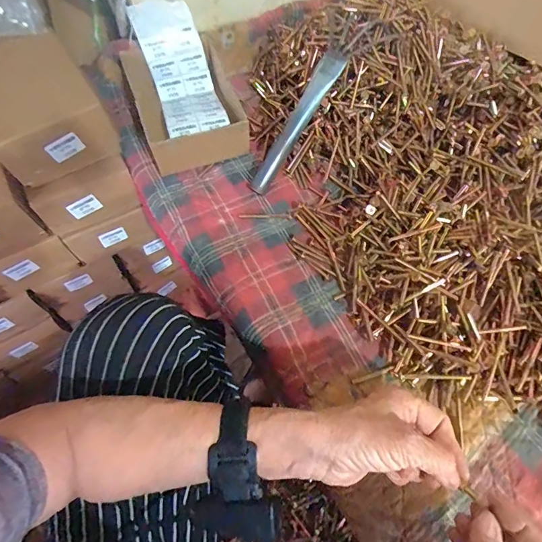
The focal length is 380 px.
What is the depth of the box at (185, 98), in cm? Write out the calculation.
Opposite edges: (153, 0), (210, 165)
Actual size ≈ 25.6 cm
Size in pixels = √((210 − 153)² + (165 − 0)²) = 175 px
Distance = focal length × actual size / size in pixels = 380 × 25.6 / 175 = 55.6 cm
